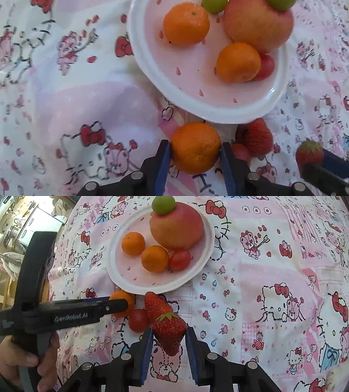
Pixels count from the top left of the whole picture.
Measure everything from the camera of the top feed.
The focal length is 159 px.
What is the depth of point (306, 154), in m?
0.11
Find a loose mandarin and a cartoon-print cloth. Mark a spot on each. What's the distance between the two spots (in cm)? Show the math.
Loose mandarin: at (195, 146), depth ≈ 11.1 cm
Cartoon-print cloth: at (65, 85), depth ≈ 10.0 cm
Gap in the image plane ≈ 11.9 cm
Depth gap = 11.1 - 10.0 = 1.1 cm
Straight-line distance = √(gap in the image plane² + depth gap²) = √(11.9² + 1.1²) = 12.0 cm
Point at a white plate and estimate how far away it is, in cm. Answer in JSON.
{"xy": [139, 48], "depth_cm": 11.6}
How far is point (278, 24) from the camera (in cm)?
12.1
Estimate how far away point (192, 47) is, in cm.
15.7
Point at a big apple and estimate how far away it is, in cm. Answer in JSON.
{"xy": [256, 18], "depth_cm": 12.2}
